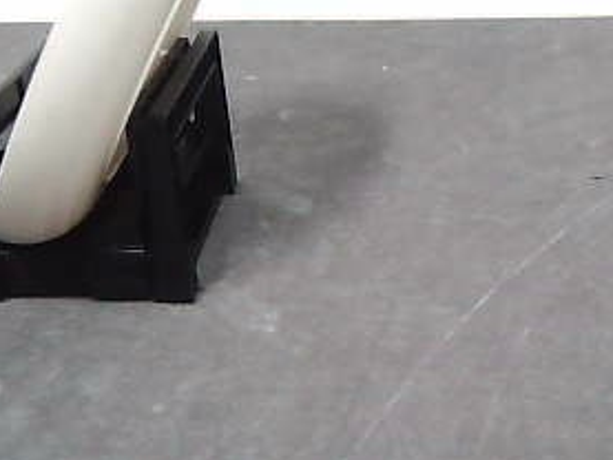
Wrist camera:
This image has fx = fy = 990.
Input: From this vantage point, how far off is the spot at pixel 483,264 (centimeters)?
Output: ~43.3 cm
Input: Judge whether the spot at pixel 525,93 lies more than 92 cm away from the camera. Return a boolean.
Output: False
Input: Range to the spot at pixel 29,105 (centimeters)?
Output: ~34.6 cm
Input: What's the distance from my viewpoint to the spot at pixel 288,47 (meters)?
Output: ~0.717 m
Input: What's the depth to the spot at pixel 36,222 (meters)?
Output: ~0.387 m
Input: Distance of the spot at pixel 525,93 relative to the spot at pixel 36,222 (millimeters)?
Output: ~337 mm
